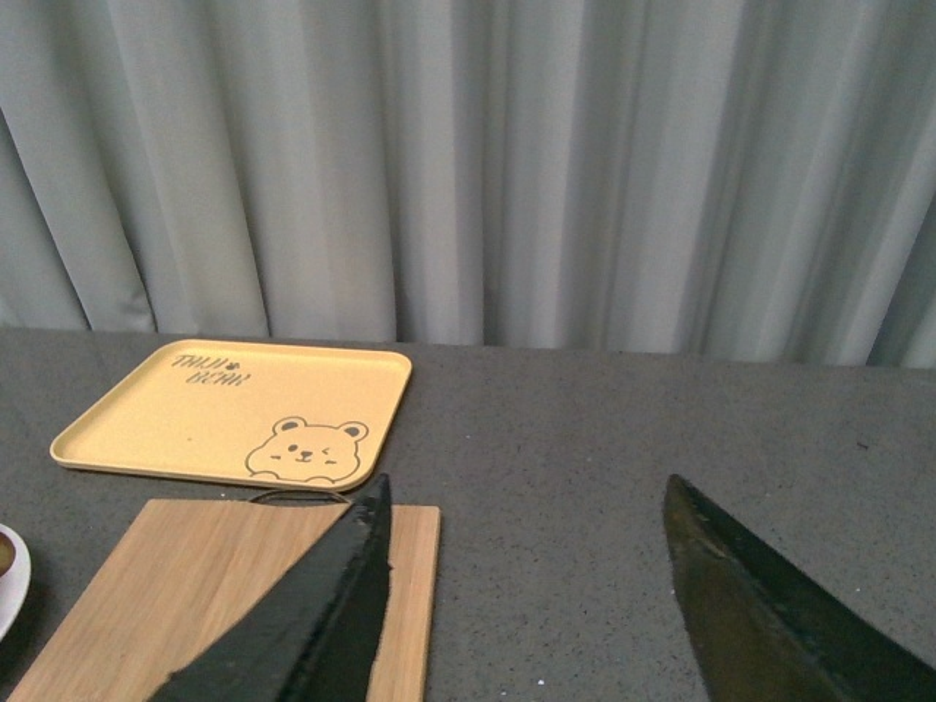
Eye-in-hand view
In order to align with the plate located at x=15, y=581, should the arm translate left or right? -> That's left.
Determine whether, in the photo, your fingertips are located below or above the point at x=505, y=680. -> In the photo, the fingertips are above the point at x=505, y=680.
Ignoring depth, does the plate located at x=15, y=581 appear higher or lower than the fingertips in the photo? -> The plate located at x=15, y=581 is lower in the photo.
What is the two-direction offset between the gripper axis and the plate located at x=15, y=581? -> Move 314 millimeters left and 255 millimeters down.
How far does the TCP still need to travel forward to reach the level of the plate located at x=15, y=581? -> 185 millimeters.
